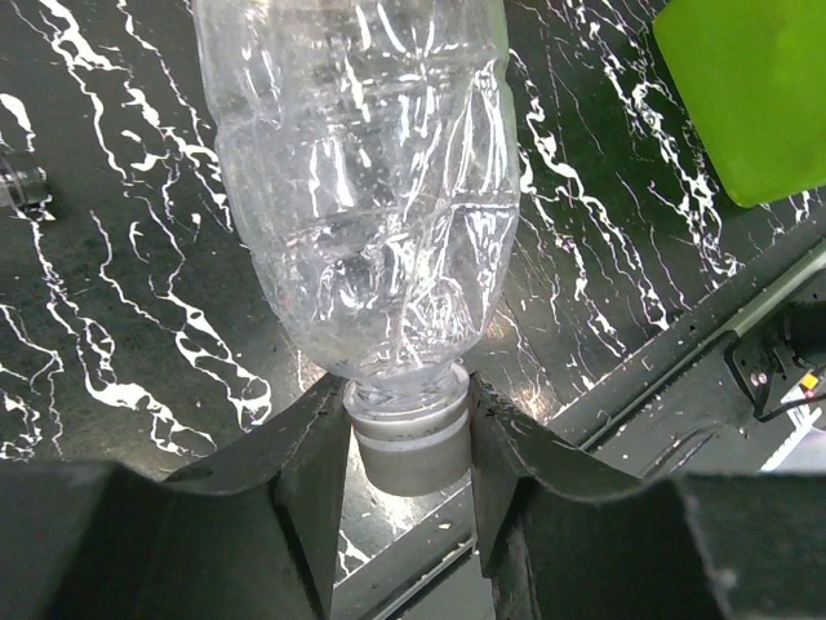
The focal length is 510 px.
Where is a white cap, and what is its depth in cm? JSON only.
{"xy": [414, 451], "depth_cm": 11.6}
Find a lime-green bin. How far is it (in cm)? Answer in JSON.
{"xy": [744, 58], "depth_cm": 46.0}
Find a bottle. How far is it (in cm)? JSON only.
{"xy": [365, 142], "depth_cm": 8.6}
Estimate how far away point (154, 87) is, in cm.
34.1
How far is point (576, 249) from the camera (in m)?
0.442
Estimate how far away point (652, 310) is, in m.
0.461
